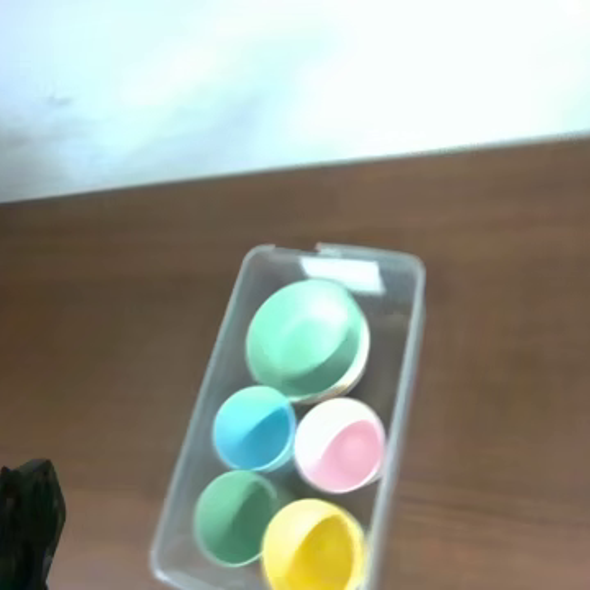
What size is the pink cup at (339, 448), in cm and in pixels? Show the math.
Real size: about 7.5 cm
Endpoints: (339, 399), (339, 492)
Size in the image = 492 - 399 = 93 px
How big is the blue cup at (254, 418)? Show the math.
Real size: about 7.3 cm
Endpoints: (254, 387), (254, 469)
Size in the image = 469 - 387 = 82 px
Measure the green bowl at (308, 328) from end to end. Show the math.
Real size: about 12.2 cm
Endpoints: (307, 281), (307, 402)
Size in the image = 402 - 281 = 121 px
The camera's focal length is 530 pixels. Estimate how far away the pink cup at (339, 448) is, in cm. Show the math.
Depth = focal length * real size / size in the image = 530 * 7.5 / 93 = 42.7 cm
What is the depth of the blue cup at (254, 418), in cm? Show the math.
Depth = focal length * real size / size in the image = 530 * 7.3 / 82 = 47.2 cm
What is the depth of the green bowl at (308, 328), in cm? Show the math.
Depth = focal length * real size / size in the image = 530 * 12.2 / 121 = 53.4 cm
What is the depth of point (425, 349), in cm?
54.5
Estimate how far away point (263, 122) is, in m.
0.640
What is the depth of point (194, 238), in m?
0.715
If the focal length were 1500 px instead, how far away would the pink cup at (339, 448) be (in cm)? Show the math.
Depth = focal length * real size / size in the image = 1500 * 7.5 / 93 = 121.0 cm
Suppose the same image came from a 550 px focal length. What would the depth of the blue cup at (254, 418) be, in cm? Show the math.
Depth = focal length * real size / size in the image = 550 * 7.3 / 82 = 49.0 cm
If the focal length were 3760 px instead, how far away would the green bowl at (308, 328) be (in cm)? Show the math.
Depth = focal length * real size / size in the image = 3760 * 12.2 / 121 = 379.1 cm
